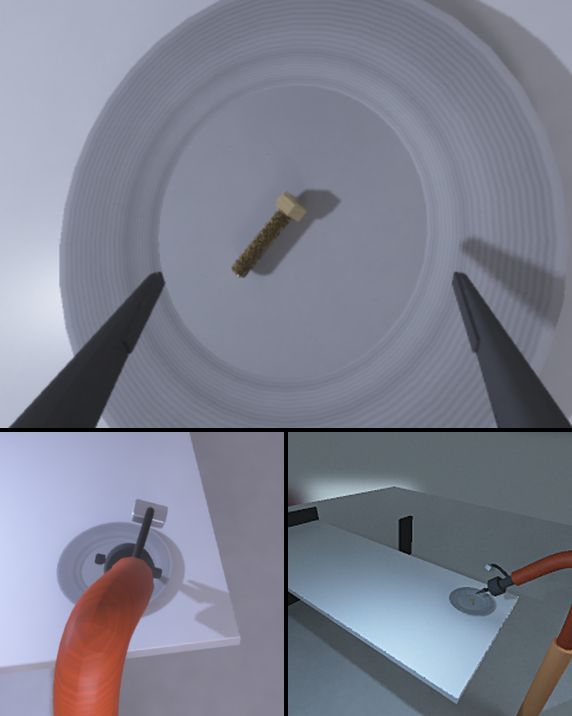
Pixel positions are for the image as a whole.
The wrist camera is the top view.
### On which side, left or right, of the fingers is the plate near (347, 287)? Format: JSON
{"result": "right"}

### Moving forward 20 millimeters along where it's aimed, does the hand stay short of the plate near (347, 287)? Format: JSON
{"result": true}

